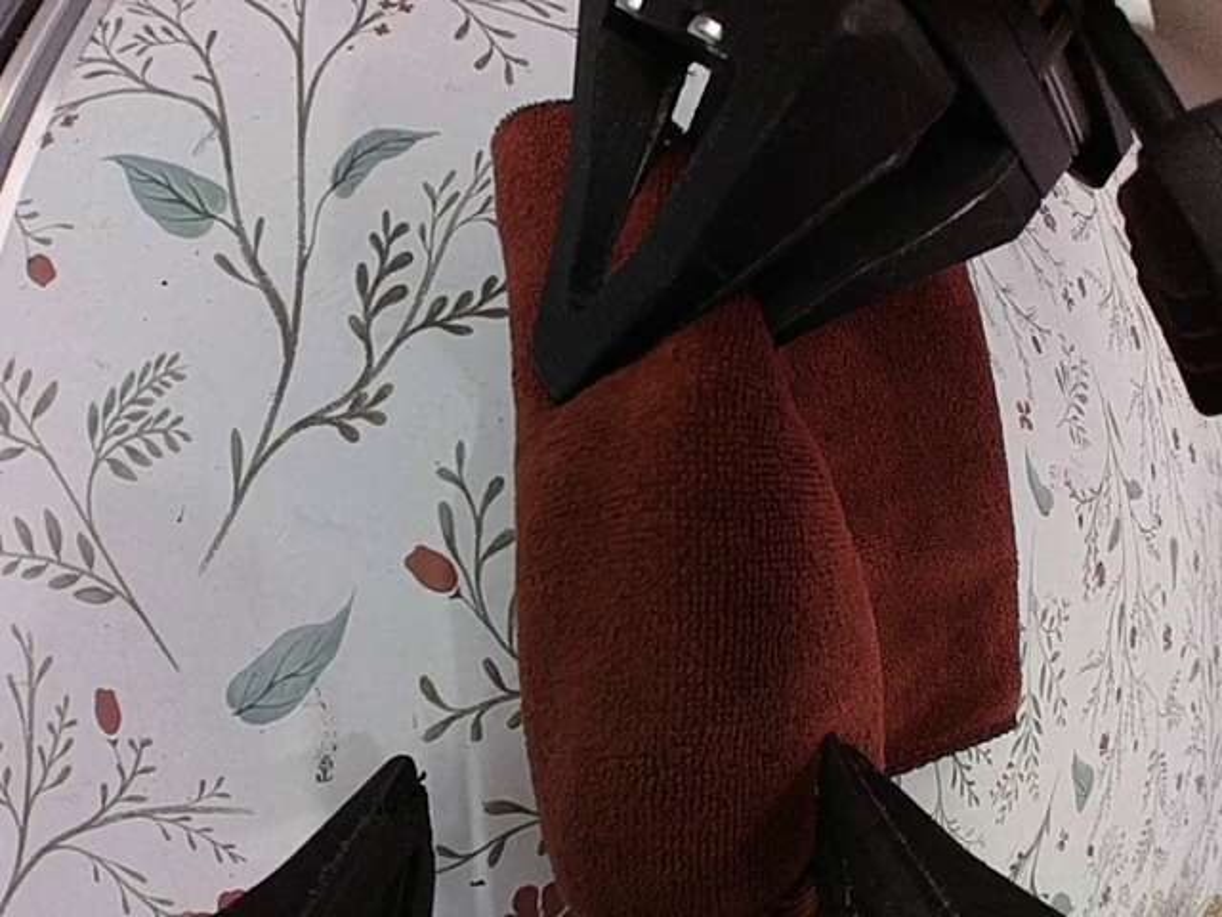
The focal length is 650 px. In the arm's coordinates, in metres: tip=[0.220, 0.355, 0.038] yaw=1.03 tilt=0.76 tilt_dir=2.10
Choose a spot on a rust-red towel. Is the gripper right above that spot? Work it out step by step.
Rust-red towel: pixel (766, 535)
Spot straight below the gripper: (622, 785)
Gap right in the image ≈ 0.011 m
Gap up in the image ≈ 0.038 m
Image right, in the arm's axes = (cos(yaw), sin(yaw)) = (cos(1.03), sin(1.03)) = (0.515, 0.857)
Image up, in the arm's axes = (-sin(yaw), cos(yaw)) = (-0.857, 0.515)
Move = gap right × image right + gap up × image up = 0.011 × (0.515, 0.857) + 0.038 × (-0.857, 0.515) = (-0.027, 0.029) m
Goal = tip + move = (0.220, 0.355) + (-0.027, 0.029) = (0.193, 0.384) m
Distance to move = √((-0.027)² + 0.029²) = 0.040 m
Lined up (within 0.02 m)? 0.040 ≥ 0.02, so no
